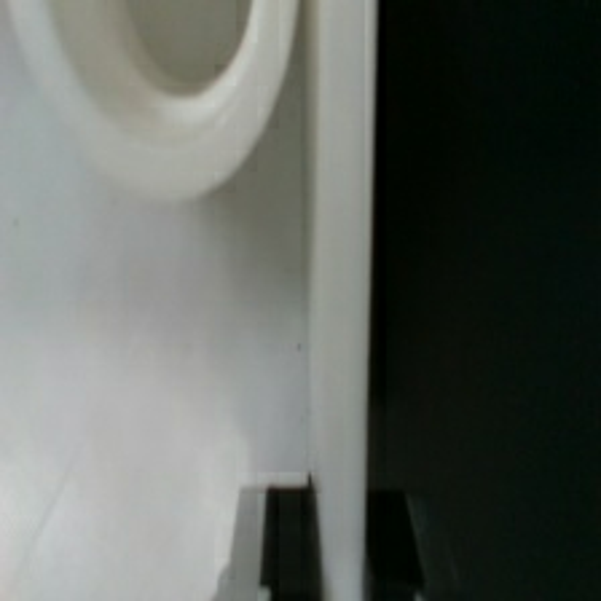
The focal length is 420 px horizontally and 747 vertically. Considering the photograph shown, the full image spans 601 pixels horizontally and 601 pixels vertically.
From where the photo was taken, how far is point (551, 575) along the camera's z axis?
0.395 ft
